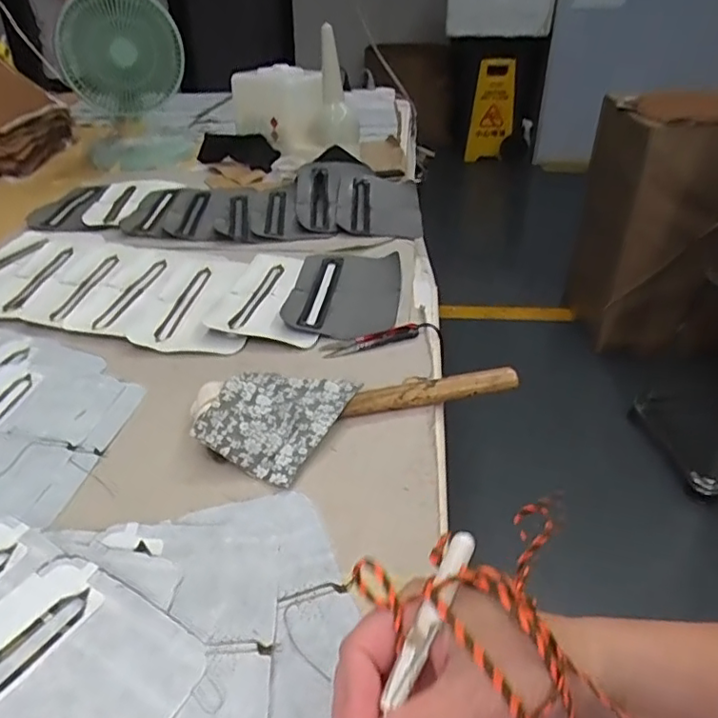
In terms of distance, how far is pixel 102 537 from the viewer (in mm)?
409

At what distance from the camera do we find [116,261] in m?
0.80

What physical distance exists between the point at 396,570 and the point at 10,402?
0.39m

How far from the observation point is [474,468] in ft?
5.31

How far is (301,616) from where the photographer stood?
36.6cm

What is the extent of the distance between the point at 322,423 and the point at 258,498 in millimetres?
82

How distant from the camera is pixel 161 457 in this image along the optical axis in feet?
1.63

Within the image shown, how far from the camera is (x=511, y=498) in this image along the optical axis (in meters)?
1.57

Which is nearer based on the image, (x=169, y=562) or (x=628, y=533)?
(x=169, y=562)

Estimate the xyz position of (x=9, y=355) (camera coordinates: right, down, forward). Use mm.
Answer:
(-361, -3, 618)

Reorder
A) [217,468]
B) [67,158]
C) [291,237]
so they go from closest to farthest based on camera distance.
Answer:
1. [217,468]
2. [291,237]
3. [67,158]

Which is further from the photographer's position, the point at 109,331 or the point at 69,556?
the point at 109,331

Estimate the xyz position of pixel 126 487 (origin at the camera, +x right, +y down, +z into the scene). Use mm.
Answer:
(-184, 101, 472)

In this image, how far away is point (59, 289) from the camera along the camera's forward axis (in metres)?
0.74

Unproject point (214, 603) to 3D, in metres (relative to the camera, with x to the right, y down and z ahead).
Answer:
(-0.089, 0.151, 0.370)

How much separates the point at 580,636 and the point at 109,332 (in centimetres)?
53.9

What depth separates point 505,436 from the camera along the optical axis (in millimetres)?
1629

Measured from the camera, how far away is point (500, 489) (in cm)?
162.6

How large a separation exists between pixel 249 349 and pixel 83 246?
0.39 meters

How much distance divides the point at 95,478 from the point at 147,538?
93mm

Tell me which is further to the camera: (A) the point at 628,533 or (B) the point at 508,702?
(A) the point at 628,533

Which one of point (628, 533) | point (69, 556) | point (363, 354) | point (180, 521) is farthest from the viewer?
point (628, 533)

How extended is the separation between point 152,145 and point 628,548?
1.52 m
